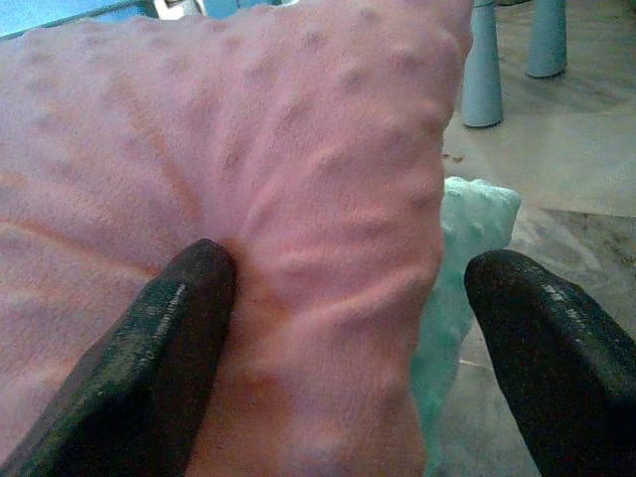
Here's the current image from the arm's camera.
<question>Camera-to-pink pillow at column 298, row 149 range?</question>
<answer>Roughly 0.100 metres from the viewpoint.</answer>
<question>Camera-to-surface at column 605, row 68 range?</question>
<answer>Roughly 0.911 metres from the viewpoint.</answer>
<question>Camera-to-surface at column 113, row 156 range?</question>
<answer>Roughly 0.107 metres from the viewpoint.</answer>
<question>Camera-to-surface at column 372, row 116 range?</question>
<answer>Roughly 0.103 metres from the viewpoint.</answer>
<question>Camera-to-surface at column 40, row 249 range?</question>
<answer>Roughly 0.095 metres from the viewpoint.</answer>
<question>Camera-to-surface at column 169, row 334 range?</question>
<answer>Roughly 0.065 metres from the viewpoint.</answer>
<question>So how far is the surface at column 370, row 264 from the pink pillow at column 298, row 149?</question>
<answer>Estimated: 0.034 metres.</answer>
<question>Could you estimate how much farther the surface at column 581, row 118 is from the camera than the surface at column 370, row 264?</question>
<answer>Looks like 0.758 metres.</answer>
